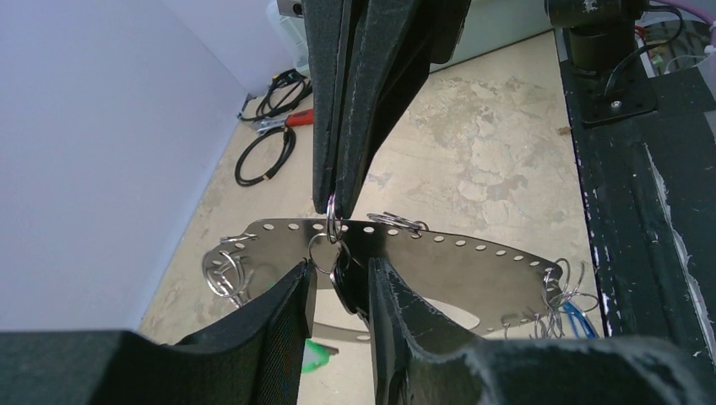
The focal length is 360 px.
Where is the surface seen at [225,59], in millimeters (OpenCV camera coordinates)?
(-355, -374, 923)

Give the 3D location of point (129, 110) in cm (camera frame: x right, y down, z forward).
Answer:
(-46.6, -19.1, 71.6)

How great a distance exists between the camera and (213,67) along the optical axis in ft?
2.98

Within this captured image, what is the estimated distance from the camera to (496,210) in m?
0.42

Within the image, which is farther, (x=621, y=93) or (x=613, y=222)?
(x=621, y=93)

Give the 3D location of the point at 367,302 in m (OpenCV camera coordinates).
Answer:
(0.002, 0.040, 0.150)

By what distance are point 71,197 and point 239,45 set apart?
1.642 ft

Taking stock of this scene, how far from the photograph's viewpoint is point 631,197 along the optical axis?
1.143 feet

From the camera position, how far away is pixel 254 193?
0.69 meters

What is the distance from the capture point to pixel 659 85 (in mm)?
392

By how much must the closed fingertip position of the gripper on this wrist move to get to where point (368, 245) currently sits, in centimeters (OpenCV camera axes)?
(1.0, -0.8, 0.3)

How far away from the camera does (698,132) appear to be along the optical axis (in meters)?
0.35

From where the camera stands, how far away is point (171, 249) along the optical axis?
29.61 inches

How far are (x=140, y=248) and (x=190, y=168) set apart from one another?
20.9 cm

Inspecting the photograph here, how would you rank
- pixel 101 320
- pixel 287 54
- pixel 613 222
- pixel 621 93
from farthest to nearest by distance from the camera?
pixel 287 54 → pixel 101 320 → pixel 621 93 → pixel 613 222

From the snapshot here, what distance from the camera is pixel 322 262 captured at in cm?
15.3

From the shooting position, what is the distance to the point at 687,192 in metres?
0.32

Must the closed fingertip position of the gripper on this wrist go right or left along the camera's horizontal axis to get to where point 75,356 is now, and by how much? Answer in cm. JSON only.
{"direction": "left", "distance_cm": 1.8}

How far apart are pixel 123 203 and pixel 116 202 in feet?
0.04

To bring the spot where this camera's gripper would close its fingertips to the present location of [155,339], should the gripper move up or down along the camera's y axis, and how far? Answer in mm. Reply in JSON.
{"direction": "down", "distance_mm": 200}

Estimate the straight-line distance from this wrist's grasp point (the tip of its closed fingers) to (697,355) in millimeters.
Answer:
293

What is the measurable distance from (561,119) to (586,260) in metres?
0.19

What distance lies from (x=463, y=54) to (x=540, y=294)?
1.658 ft

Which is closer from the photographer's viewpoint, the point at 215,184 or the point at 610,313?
the point at 610,313

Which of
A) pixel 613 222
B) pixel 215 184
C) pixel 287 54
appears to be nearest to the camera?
pixel 613 222

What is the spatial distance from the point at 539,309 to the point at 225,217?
0.63 meters

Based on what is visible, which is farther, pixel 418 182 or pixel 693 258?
pixel 418 182
